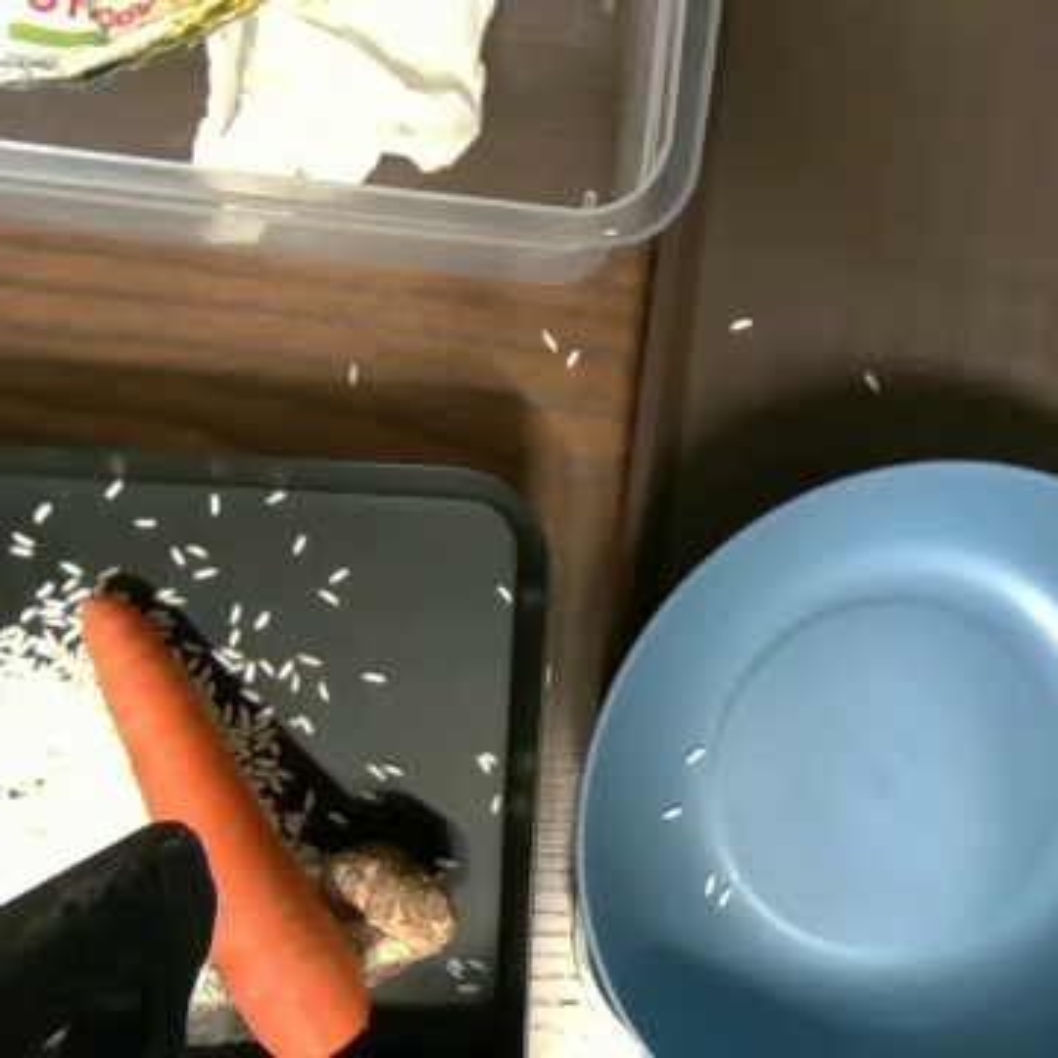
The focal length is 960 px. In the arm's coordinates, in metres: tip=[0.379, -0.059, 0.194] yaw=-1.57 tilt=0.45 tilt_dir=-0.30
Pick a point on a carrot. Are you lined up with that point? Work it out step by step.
Carrot: at (283, 950)
Where the gripper would land: (567, 622)
Gap right in the picture: about -0.074 m
Gap up in the picture: about -0.079 m
Picture right, in the arm's axes = (cos(yaw), sin(yaw)) = (cos(-1.57), sin(-1.57)) = (0.001, -1.000)
Picture up, in the arm's axes = (-sin(yaw), cos(yaw)) = (1.000, 0.001)
Move = gap right * picture right + gap up * picture up = -0.074 * (0.001, -1.000) + (-0.079) * (1.000, 0.001) = (-0.079, 0.074) m
New position = tip + move = (0.379, -0.059) + (-0.079, 0.074) = (0.300, 0.015) m
Length of the move = sqrt((-0.079)^2 + 0.074^2) = 0.108 m
Lined up (within 0.02 m)? 0.108 >= 0.02, so no
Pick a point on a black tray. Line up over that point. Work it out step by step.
Black tray: at (433, 533)
Where the gripper would land: (567, 622)
Gap right in the picture: about -0.040 m
Gap up in the picture: about 0.027 m
Picture right, in the arm's axes = (cos(yaw), sin(yaw)) = (cos(-1.57), sin(-1.57)) = (0.001, -1.000)
Picture up, in the arm's axes = (-sin(yaw), cos(yaw)) = (1.000, 0.001)
Move = gap right * picture right + gap up * picture up = -0.040 * (0.001, -1.000) + 0.027 * (1.000, 0.001) = (0.027, 0.040) m
New position = tip + move = (0.379, -0.059) + (0.027, 0.040) = (0.406, -0.019) m
Length of the move = sqrt(0.027^2 + 0.040^2) = 0.048 m
Lined up before moving (within 0.02 m)? 0.048 >= 0.02, so no
